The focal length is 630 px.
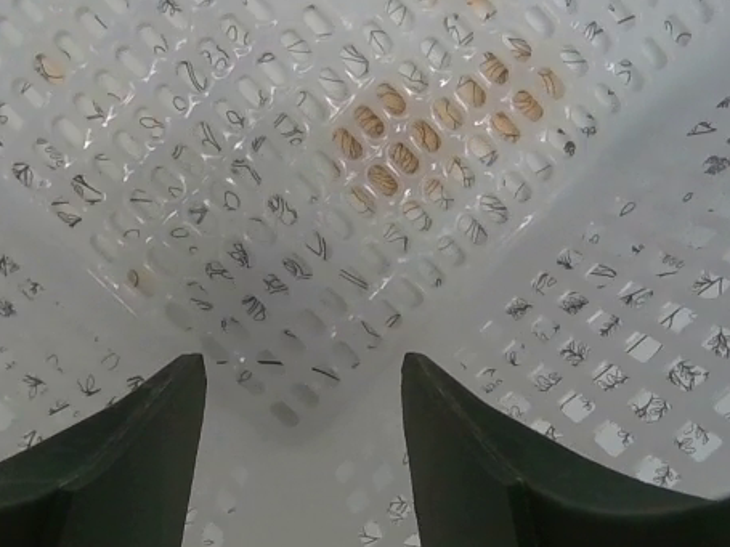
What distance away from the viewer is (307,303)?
0.207 meters

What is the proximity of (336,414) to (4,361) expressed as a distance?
0.113m

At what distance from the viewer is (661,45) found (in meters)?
0.209

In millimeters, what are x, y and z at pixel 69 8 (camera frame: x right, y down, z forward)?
(-90, -80, 184)

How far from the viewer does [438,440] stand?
0.106 metres

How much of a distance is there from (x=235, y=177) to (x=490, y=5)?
3.73 inches

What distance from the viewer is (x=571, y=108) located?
208mm

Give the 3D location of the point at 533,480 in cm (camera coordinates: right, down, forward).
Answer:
(2.0, 2.5, 7.7)

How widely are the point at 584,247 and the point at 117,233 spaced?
15.3cm

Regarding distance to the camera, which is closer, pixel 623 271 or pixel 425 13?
pixel 425 13

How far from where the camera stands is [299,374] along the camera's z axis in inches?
8.29

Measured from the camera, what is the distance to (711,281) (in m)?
0.223

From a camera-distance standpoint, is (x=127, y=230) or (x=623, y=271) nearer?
(x=127, y=230)

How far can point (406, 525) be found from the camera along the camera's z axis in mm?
224

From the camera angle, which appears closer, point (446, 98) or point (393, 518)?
point (446, 98)

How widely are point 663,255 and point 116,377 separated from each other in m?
0.188

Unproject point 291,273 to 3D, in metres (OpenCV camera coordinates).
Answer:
(-0.024, 0.000, 0.203)

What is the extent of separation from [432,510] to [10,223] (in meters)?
0.160

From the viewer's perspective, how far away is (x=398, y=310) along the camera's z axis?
21.1cm

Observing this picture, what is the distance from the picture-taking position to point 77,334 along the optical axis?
0.200 meters

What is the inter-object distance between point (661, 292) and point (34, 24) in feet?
0.721
